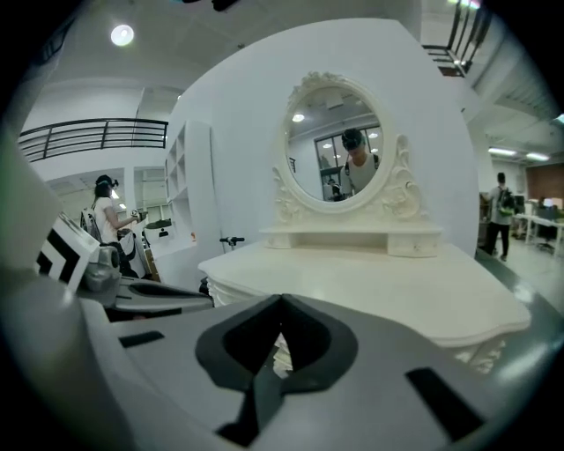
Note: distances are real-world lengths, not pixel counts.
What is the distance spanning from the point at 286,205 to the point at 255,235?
0.33 meters

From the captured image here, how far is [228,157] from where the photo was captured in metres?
0.90

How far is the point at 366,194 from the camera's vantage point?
456 mm

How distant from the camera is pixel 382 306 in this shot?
18.8cm

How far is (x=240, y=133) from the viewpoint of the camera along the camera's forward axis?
79.3 centimetres

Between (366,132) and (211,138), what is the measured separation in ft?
4.13

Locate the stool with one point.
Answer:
[283, 351]

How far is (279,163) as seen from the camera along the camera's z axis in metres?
0.65

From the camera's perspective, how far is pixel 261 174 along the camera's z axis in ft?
2.45

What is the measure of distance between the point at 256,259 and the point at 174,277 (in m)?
0.82

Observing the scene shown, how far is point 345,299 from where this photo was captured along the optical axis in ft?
0.76

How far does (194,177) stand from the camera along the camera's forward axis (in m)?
0.95

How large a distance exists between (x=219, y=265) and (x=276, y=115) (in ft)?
2.67

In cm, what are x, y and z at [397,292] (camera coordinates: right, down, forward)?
(23.2, 13.3, 20.7)

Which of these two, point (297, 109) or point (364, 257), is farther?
point (297, 109)

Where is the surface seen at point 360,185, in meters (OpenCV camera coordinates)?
(0.315, -0.170, 0.486)

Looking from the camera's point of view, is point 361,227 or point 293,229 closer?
point 361,227

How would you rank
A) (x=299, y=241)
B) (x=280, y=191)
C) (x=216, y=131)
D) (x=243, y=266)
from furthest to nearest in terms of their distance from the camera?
(x=216, y=131) → (x=280, y=191) → (x=299, y=241) → (x=243, y=266)

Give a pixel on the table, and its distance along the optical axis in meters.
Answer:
(378, 291), 0.229 meters
